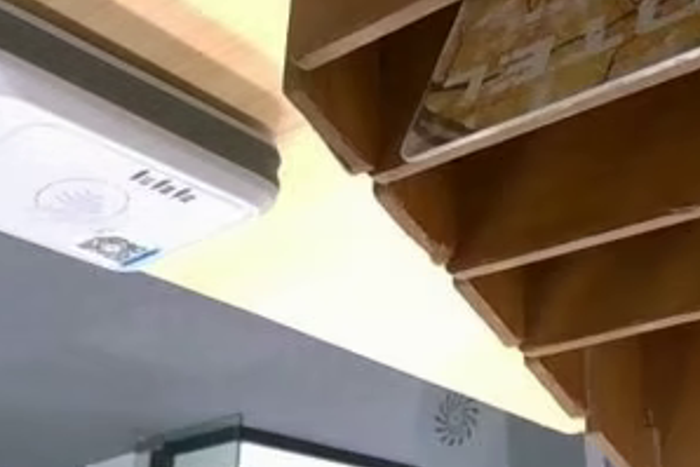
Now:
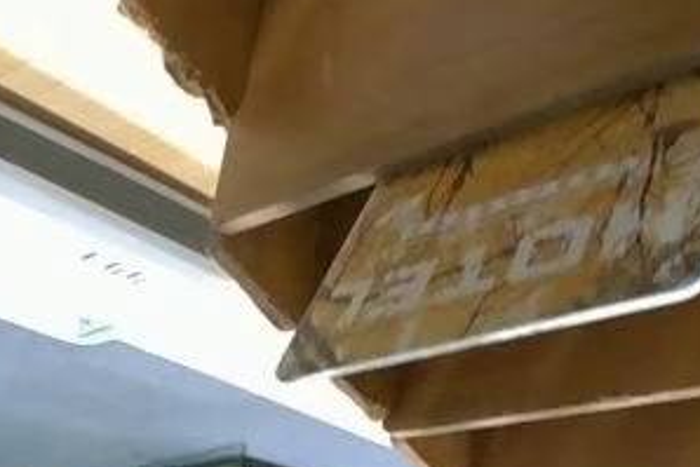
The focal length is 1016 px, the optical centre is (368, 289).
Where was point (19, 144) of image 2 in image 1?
[73, 64]
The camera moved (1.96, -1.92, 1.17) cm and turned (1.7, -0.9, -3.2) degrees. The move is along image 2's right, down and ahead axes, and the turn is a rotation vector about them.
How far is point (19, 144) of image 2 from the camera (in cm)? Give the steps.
Same point in image 1: (73, 64)
Lens distortion: small
Corrected for the turn = (73, 64) rotated by (-1.7, 0.9, 3.2) degrees = (104, 81)
Shift in x = 104 - 19 = 85 px
Pixels from centre = 104 - 368 = -264 px
Depth = (focal length * move right - pixels from centre * move ahead) / shift = (1016 * 1.96 - (-264) * 1.17) / 85 = (1991.36 - (-308.88)) / 85 = 2300.24 / 85 = 27.1 cm
